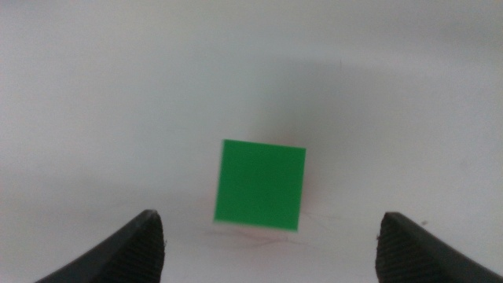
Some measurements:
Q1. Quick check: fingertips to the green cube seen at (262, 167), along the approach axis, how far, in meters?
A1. 0.08

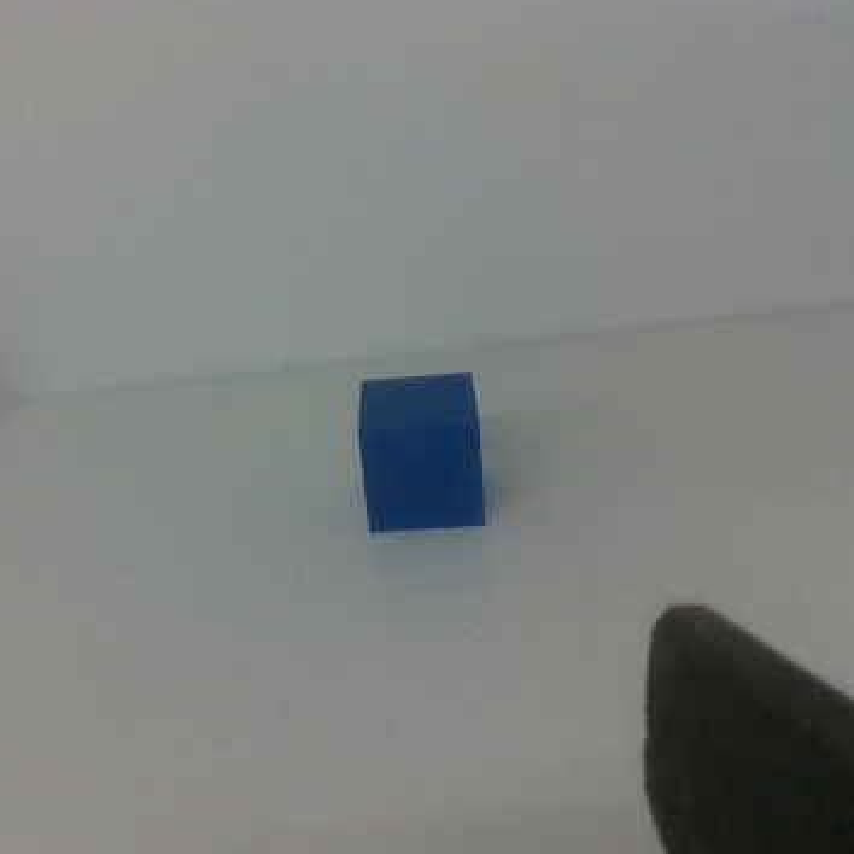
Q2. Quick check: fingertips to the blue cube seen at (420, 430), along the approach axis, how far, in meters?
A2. 0.31

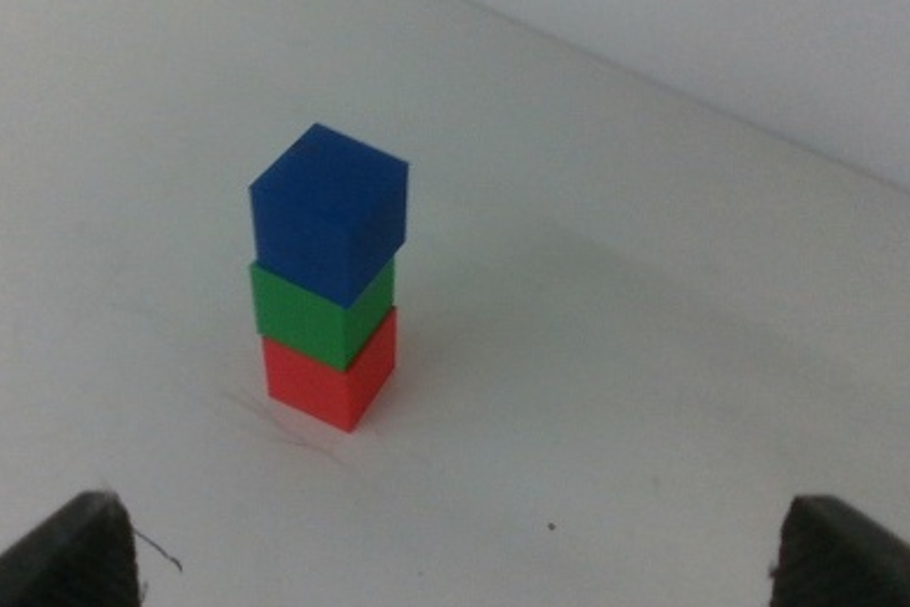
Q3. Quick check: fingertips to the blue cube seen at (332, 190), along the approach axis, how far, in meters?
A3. 0.34

